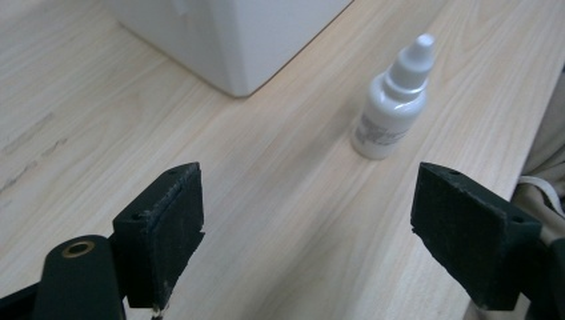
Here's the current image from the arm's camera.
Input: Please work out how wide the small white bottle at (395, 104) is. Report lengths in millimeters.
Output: Approx. 28 mm
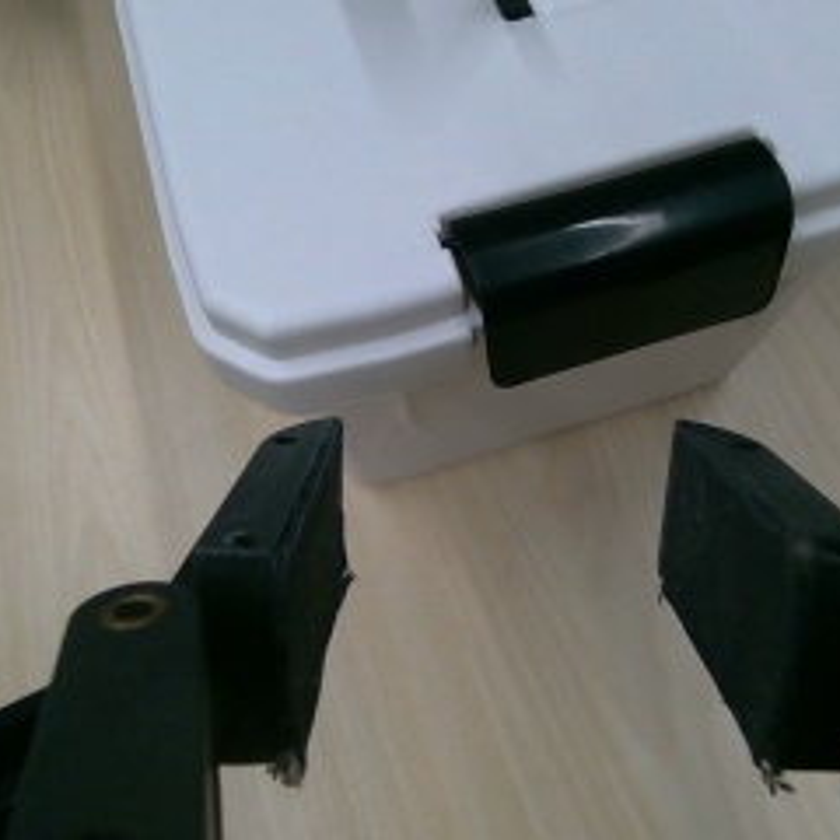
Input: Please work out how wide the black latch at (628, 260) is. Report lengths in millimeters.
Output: Approx. 36 mm
